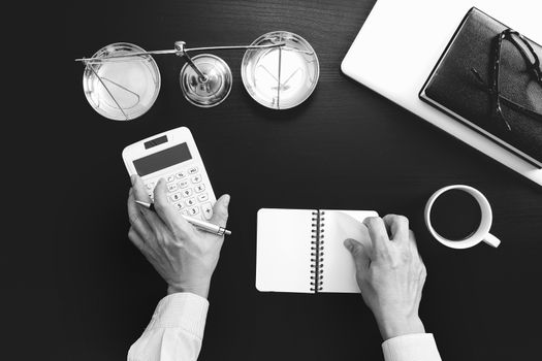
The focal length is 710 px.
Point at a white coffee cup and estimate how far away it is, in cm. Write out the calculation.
Location: (481, 227)
Endpoints: (429, 198), (500, 240)
Span in the image = sqrt((500 - 429)^2 + (240 - 198)^2) = 82 px
True span: about 10.9 cm
Depth = focal length * true span / span in the image = 710 * 10.9 / 82 = 94.4 cm
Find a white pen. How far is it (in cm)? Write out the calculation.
Location: (194, 222)
Endpoints: (135, 201), (230, 233)
Span in the image = sqrt((230 - 135)^2 + (233 - 201)^2) = 100 px
True span: about 13.5 cm
Depth = focal length * true span / span in the image = 710 * 13.5 / 100 = 95.8 cm
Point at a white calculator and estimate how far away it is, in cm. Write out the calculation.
Location: (173, 169)
Endpoints: (142, 139), (212, 208)
Span in the image = sqrt((212 - 142)^2 + (208 - 139)^2) = 98 px
True span: about 13.5 cm
Depth = focal length * true span / span in the image = 710 * 13.5 / 98 = 97.8 cm
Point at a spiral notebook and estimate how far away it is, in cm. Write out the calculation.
Location: (308, 250)
Endpoints: (256, 258), (369, 239)
Span in the image = sqrt((369 - 256)^2 + (258 - 239)^2) = 115 px
True span: about 15.9 cm
Depth = focal length * true span / span in the image = 710 * 15.9 / 115 = 98.2 cm
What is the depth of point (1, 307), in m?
1.008
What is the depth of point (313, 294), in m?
0.988
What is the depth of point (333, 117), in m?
0.981
